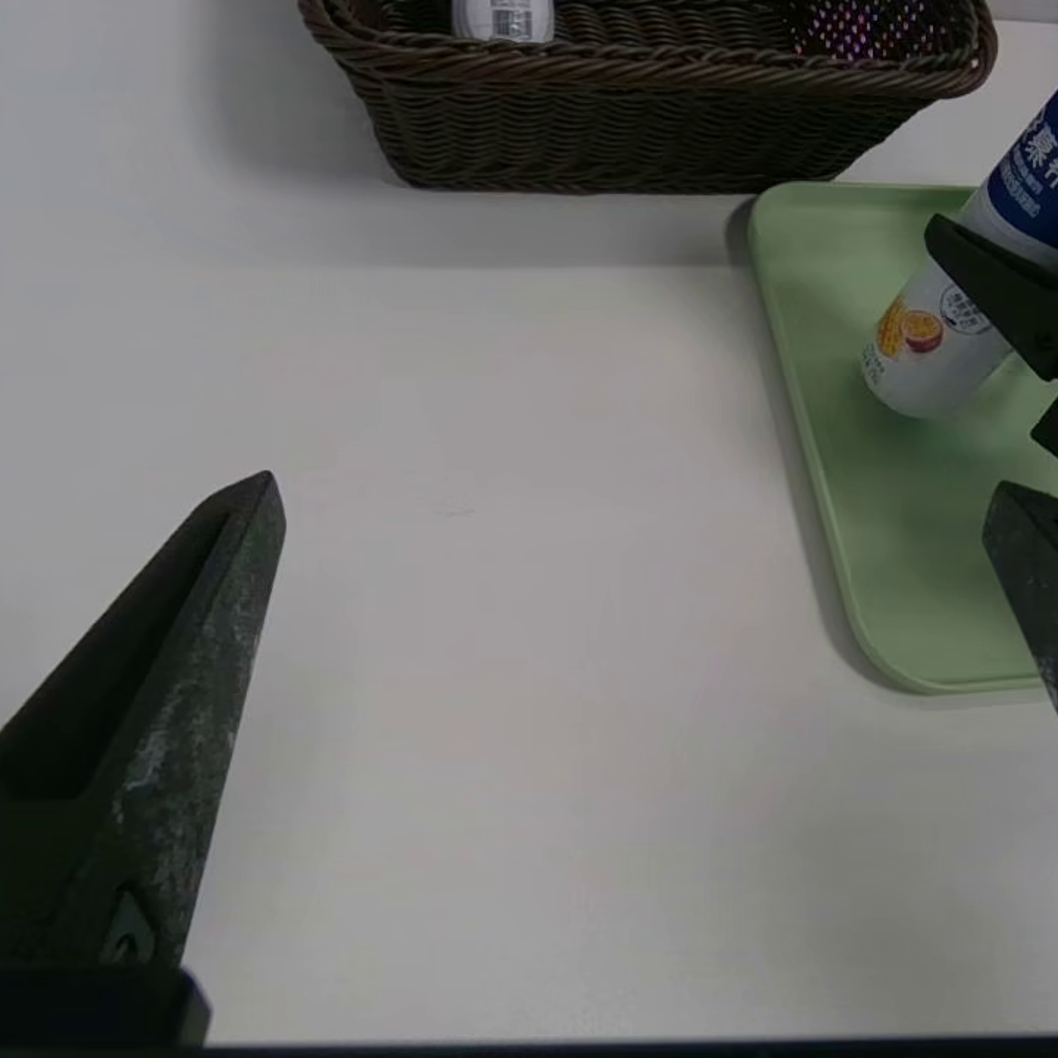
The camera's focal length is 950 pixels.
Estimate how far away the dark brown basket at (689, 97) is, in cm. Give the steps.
True span ≈ 25.3 cm
Edges: (360, 96), (954, 96)
Span in the image = 954 - 360 = 594 px
Distance = focal length × true span / span in the image = 950 × 25.3 / 594 = 40.5 cm
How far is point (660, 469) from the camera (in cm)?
40.2
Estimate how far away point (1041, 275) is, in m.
0.322
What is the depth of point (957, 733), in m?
0.363
